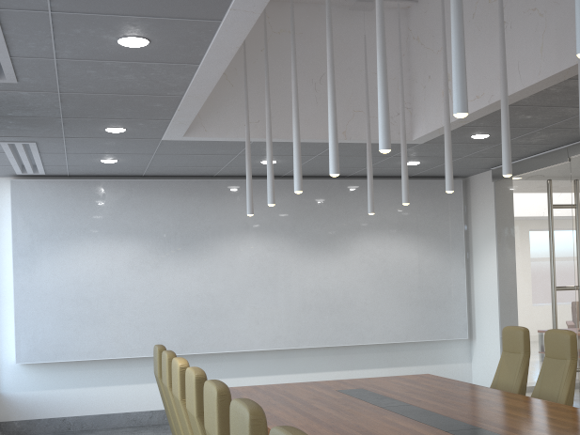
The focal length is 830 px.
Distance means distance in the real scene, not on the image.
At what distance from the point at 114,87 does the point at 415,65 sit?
155 inches

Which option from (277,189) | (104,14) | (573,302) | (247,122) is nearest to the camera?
(104,14)

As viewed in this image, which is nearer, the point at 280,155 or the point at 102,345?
the point at 280,155

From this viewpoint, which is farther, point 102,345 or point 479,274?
point 479,274

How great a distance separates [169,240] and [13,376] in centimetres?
278

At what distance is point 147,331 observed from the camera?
455 inches

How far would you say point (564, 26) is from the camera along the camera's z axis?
21.4ft

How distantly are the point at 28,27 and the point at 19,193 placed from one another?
649cm

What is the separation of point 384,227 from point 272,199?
5109mm

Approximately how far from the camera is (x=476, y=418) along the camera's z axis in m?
5.75

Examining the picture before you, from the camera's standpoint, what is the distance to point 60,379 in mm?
11432

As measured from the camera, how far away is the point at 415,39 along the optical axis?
9425mm

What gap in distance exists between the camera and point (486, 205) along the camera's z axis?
12443 mm

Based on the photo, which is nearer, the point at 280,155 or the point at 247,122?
the point at 247,122

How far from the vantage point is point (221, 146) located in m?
9.59

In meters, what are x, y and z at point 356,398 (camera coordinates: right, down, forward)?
(0.57, 1.55, 7.02)

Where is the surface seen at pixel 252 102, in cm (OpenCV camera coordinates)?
(-40, -123, 912)

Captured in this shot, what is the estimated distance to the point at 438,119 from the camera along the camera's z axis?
883 centimetres

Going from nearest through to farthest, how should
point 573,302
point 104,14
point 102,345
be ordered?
point 104,14, point 573,302, point 102,345

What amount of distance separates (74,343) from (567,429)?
7.73 m

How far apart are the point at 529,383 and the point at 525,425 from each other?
604cm

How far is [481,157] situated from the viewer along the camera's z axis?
11.0 m

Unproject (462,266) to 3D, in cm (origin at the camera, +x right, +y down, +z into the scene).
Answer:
(268, 76, 1279)
